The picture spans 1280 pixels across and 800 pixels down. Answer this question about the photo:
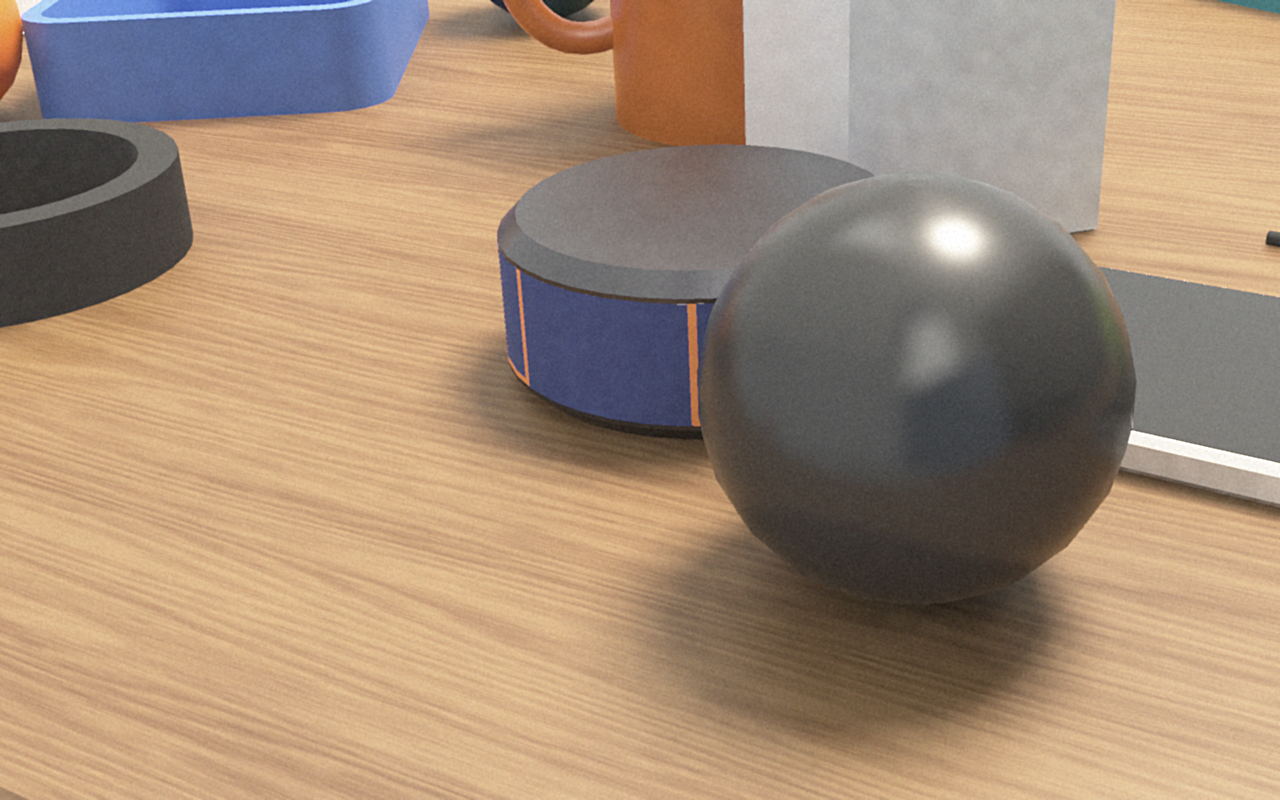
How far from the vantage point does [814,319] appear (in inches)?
8.83

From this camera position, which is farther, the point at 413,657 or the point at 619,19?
the point at 619,19

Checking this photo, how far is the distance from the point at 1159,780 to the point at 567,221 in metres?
0.161

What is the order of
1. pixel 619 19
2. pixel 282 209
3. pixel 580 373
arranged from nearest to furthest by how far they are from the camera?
pixel 580 373 < pixel 282 209 < pixel 619 19

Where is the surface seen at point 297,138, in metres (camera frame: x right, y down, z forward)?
(-0.108, -0.082, 0.508)

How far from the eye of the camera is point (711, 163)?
1.155 ft

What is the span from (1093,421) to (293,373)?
0.606 ft

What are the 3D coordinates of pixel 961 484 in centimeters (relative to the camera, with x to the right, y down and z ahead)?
(4.4, 1.2, 22.0)

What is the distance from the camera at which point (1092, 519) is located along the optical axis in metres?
0.278

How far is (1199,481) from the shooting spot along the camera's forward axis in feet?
0.929

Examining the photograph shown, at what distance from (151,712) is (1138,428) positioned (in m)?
0.174

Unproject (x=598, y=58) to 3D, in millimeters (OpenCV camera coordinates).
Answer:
(-15, -123, 581)

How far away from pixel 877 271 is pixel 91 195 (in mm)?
235

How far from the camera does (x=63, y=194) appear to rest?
1.481 feet

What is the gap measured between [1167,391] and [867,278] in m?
0.105

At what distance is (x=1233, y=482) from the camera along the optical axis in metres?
0.280

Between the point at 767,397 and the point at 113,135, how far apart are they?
271mm

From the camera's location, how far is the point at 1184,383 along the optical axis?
0.305 meters

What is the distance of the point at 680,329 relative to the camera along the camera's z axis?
0.297 meters

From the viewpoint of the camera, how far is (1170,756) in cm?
22.1

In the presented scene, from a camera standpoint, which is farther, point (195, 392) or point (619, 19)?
point (619, 19)

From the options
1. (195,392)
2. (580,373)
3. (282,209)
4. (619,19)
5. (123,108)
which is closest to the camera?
(580,373)
